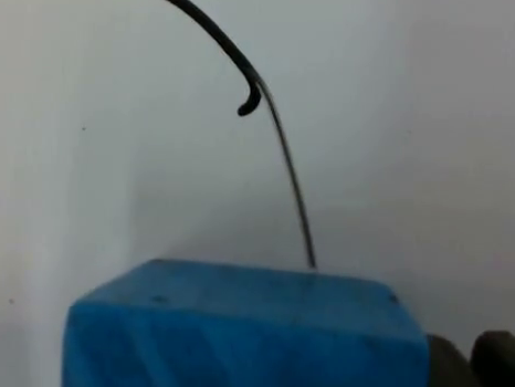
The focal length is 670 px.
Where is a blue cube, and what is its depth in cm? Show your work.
Pixel: (245, 358)
Endpoints: (63, 353), (428, 353)
Size in pixels = 428 - 63 = 365 px
True size ≈ 5.2 cm
Depth = focal length × true size / size in pixels = 670 × 5.2 / 365 = 9.5 cm
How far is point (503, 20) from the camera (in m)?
0.136
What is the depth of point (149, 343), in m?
0.097
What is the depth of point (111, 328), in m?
0.098
